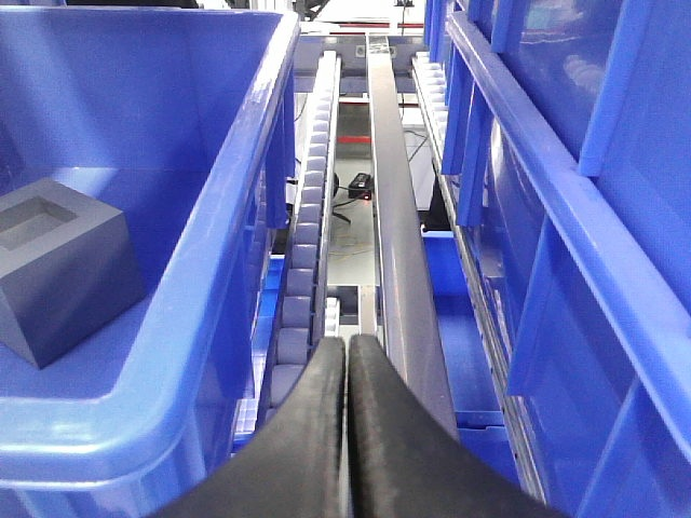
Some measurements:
Verify: TCP axis passes within 5 centimetres of the roller rail at pixel column 308, row 248.
=> no
What is the forward (approach-axis) distance from the jaw tips to the roller rail at pixel column 308, row 248, in centimeters? Roughly is fine. Spell it out.
=> thirty-six centimetres
